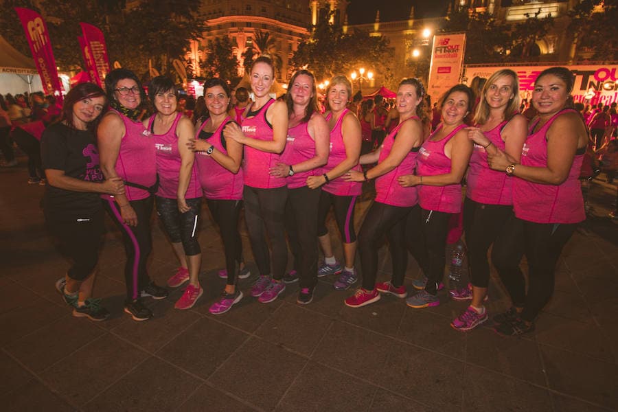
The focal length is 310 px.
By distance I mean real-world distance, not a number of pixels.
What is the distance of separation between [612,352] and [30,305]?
5768 millimetres

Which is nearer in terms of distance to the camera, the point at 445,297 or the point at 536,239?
the point at 536,239

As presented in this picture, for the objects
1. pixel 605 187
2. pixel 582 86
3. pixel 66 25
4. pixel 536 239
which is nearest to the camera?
pixel 536 239

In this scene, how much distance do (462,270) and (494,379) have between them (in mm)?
2105

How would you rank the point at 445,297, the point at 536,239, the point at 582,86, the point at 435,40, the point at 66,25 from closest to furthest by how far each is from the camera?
1. the point at 536,239
2. the point at 445,297
3. the point at 435,40
4. the point at 582,86
5. the point at 66,25

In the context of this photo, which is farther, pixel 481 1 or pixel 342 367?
pixel 481 1

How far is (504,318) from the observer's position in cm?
315

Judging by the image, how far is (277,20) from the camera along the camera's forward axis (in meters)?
77.1

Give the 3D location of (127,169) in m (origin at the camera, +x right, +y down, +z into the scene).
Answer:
(-1.67, -0.33, 2.88)

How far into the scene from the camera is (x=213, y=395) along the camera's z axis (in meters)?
2.34

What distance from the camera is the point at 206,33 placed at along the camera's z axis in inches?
3105

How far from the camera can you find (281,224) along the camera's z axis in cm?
330

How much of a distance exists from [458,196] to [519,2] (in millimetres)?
63611

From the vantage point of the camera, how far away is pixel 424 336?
300 cm

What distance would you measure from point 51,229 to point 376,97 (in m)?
10.3

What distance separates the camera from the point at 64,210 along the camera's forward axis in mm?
2773

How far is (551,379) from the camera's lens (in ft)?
8.26

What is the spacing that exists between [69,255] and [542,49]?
209 feet

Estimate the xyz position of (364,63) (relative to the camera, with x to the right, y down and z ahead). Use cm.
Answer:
(740, -1883, 4141)

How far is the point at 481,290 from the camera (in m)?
3.17

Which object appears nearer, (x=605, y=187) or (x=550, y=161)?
(x=550, y=161)

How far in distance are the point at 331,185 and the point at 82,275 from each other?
8.87 feet

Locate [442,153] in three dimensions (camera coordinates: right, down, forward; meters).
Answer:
(1.26, -0.50, 2.96)
